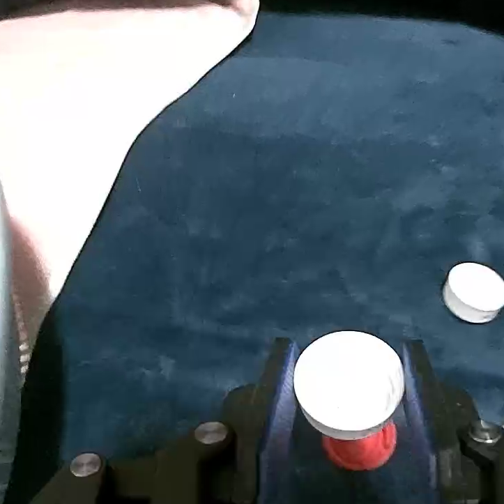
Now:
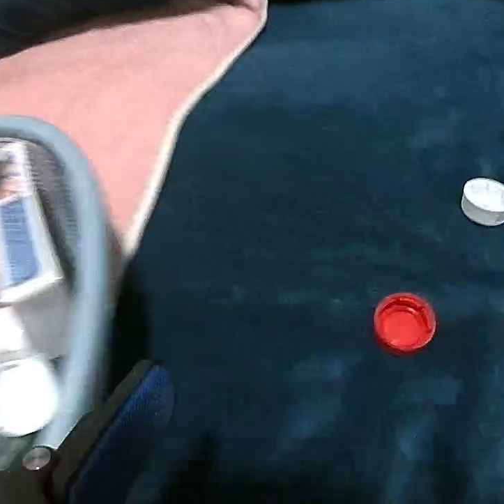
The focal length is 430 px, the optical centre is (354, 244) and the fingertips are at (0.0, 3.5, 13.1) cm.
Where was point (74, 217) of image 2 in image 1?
out of view
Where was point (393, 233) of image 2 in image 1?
[359, 316]
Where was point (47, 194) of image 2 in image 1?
out of view
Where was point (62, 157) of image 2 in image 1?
out of view
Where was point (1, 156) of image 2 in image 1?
out of view
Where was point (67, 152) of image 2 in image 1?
out of view
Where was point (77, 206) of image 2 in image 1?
out of view
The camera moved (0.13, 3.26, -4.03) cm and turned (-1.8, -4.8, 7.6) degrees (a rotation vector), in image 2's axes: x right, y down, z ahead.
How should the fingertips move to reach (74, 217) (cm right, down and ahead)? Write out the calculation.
Match in image 1: out of view, so can't triangulate
Estimated depth ~ 15.2 cm
Right of the camera ~ -11.7 cm
Down from the camera ~ -1.1 cm
From the fingertips = (right, down, depth) - fingertips = (-11.7, -1.1, 15.2) - (0.0, 3.5, 13.1) = (-11.7, -4.6, 2.1) cm
Between the fingers? no
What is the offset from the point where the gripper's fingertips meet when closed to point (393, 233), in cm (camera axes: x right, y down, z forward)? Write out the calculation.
Match in image 1: (359, 316)
Lens distortion: small
With the camera's turn undone = (359, 316) rotated by (1.8, 4.8, -7.6) degrees = (404, 299)
Shift in y = 299 - 233 = 66 px
Pixels from centre = 299 - 244 = 55 px
Depth = (focal length * move down - pixels from centre * move ahead) / shift = (430 * 3.26 - 55 * (-4.03)) / 66 = (1401.8 - (-221.65)) / 66 = 1623.45 / 66 = 24.6 cm
Right of the camera = (x - centre x) * depth / focal length = (393 - 354) * 24.6 / 430 = 2.2 cm
Down from the camera = (y - centre y) * depth / focal length = (233 - 244) * 24.6 / 430 = -0.6 cm
From the fingertips = (right, down, depth) - fingertips = (2.2, -0.6, 24.6) - (0.0, 3.5, 13.1) = (2.2, -4.1, 11.5) cm
Between the fingers? no
